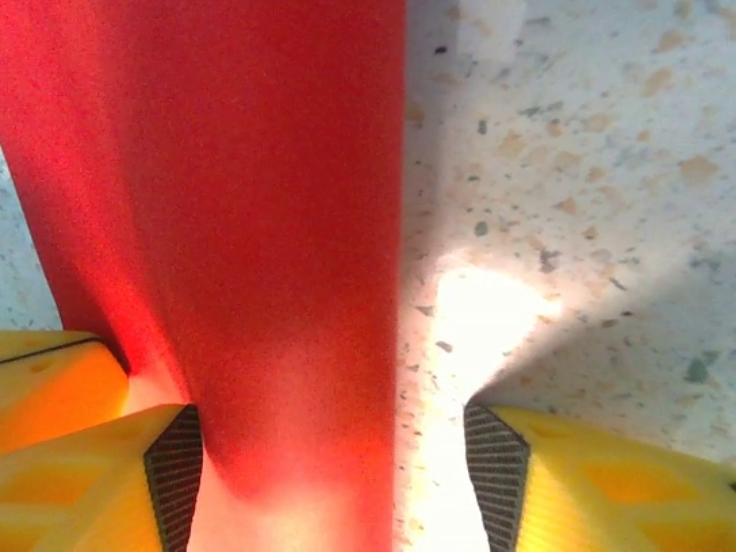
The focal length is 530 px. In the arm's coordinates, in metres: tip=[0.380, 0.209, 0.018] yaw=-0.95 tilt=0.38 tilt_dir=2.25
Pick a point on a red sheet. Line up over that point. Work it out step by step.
Red sheet: pixel (187, 65)
Where the gripper would land: (338, 426)
Gap right in the image ≈ -0.022 m
Gap up in the image ≈ 0.061 m
Image right, in the arm's axes = (cos(yaw), sin(yaw)) = (cos(-0.95), sin(-0.95)) = (0.582, -0.813)
Image up, in the arm's axes = (-sin(yaw), cos(yaw)) = (0.813, 0.582)
Move = gap right × image right + gap up × image up = -0.022 × (0.582, -0.813) + 0.061 × (0.813, 0.582) = (0.037, 0.053) m
New position = tip + move = (0.380, 0.209) + (0.037, 0.053) = (0.417, 0.262) m
Length of the move = √(0.037² + 0.053²) = 0.065 m
Lined up already (within 0.02 m)? 0.065 ≥ 0.02, so no
